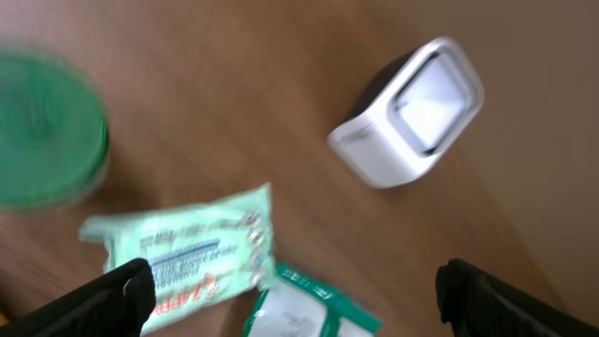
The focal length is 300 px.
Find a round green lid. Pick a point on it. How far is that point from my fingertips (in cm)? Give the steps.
Where the fingertips would meet: pixel (296, 276), depth ≈ 9.5 cm
Round green lid: pixel (52, 121), depth ≈ 12.5 cm
Forward = object depth - fingertip depth = 12.5 - 9.5 = 3.0 cm
Right of the fingertips ≈ -10.2 cm
Down from the fingertips ≈ -5.4 cm
Distance = √(forward² + right² + down²) = √(3.0² + (-10.2)² + (-5.4)²) = 11.9 cm
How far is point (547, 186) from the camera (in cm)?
39.3
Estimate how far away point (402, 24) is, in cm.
34.4
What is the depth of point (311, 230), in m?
0.288
